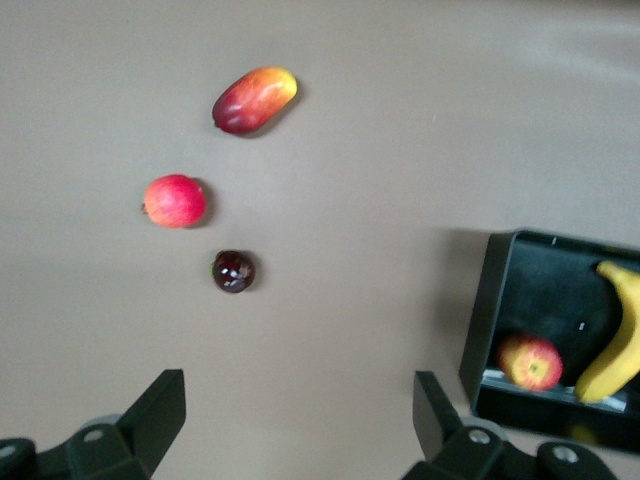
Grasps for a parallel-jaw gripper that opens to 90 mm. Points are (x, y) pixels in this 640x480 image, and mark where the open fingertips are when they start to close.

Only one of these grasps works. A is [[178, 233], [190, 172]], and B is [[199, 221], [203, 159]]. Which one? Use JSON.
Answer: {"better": "A", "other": "slips"}

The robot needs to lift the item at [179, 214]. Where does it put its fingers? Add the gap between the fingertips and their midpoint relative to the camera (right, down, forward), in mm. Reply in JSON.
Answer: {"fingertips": [[177, 168], [177, 233]], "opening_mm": 90, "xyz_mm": [-204, -60, 541]}

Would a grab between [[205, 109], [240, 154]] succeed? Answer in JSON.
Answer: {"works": false, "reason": "slips"}

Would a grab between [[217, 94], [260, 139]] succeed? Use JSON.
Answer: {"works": true}

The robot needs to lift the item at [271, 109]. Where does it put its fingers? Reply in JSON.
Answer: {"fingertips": [[236, 78], [273, 126]]}

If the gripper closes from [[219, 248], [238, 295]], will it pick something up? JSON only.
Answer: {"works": true}

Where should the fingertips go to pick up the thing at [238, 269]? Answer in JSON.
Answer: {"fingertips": [[222, 243], [250, 294]]}

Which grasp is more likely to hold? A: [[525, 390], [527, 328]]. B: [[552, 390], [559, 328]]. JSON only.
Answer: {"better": "A", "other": "slips"}

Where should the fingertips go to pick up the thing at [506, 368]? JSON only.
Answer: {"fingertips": [[502, 382], [551, 336]]}

